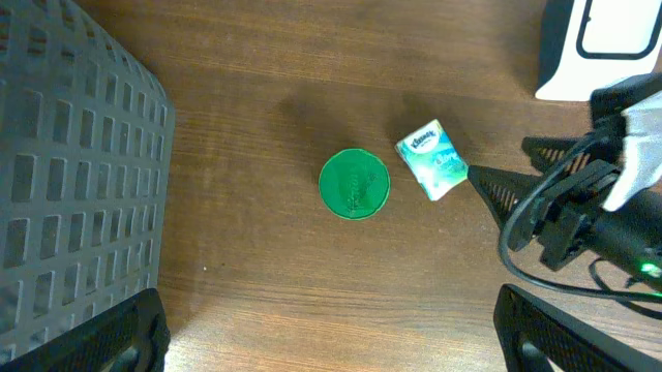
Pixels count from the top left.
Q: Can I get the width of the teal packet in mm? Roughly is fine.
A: 51 millimetres
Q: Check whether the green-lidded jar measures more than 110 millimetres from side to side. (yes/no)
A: no
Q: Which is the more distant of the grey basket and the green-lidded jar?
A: the green-lidded jar
